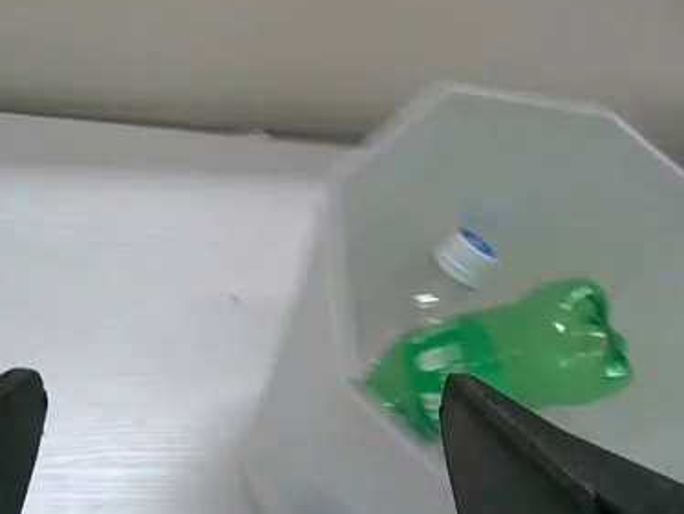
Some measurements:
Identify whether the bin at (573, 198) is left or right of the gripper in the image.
Right, that's it.
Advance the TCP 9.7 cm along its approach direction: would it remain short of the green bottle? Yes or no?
Yes
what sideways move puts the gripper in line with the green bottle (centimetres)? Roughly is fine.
14 cm right or so.
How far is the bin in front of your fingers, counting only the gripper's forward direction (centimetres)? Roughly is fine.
The bin: 20 cm.
